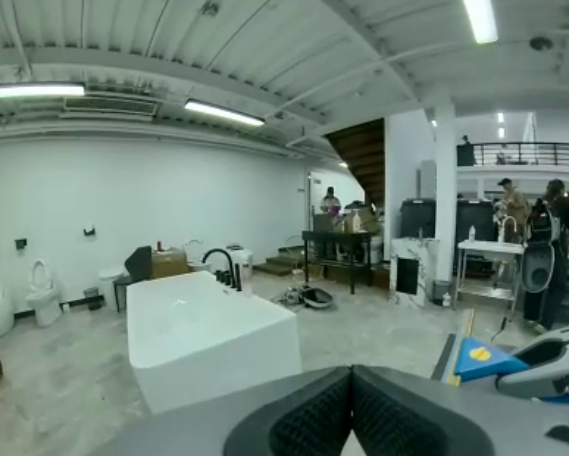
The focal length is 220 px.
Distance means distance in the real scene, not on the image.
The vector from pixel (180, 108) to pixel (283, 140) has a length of 2.1 m.
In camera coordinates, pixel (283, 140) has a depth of 4.8 m.
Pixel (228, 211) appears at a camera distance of 4.5 m.
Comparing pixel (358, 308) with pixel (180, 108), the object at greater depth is pixel (180, 108).
